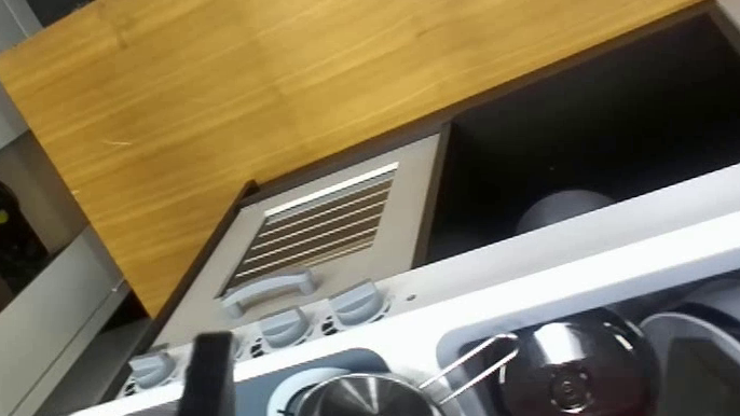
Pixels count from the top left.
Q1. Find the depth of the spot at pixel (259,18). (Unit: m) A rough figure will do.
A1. About 1.04 meters.

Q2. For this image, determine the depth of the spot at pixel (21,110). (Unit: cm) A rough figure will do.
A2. About 116 centimeters.

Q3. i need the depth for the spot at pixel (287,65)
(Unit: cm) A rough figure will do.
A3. About 106 centimeters.

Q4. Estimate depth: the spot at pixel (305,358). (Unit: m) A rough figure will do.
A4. About 0.62 meters.

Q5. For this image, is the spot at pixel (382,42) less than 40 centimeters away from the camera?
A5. No.

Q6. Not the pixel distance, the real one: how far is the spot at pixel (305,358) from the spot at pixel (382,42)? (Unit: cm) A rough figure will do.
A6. About 53 centimeters.

